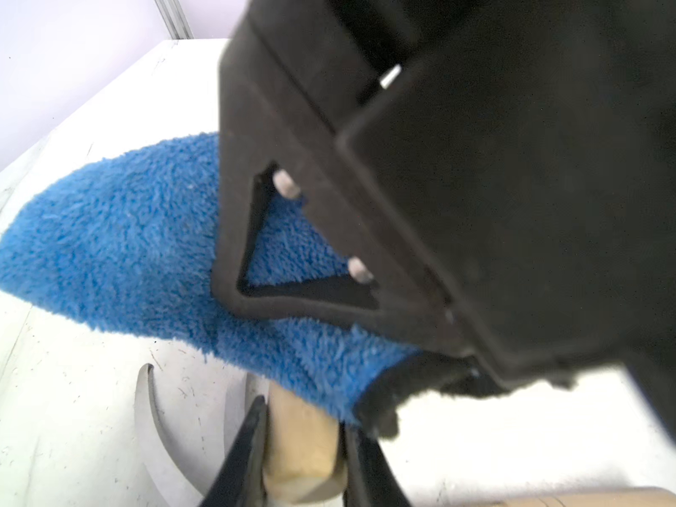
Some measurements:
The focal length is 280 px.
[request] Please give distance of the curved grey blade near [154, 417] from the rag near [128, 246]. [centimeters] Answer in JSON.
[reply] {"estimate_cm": 15.0}
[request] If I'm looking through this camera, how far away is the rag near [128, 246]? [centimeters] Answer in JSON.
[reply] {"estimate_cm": 7.5}
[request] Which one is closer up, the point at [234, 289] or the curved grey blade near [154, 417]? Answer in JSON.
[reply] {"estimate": "point at [234, 289]"}
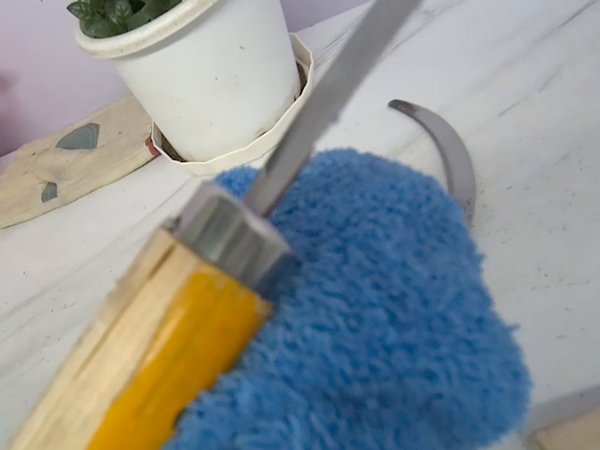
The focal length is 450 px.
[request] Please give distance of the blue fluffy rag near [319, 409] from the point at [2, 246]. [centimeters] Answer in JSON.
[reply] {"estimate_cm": 53.2}
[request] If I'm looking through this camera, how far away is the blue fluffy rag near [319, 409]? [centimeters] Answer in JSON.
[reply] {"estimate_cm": 5.5}
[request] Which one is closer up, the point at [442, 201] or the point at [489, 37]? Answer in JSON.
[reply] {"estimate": "point at [442, 201]"}
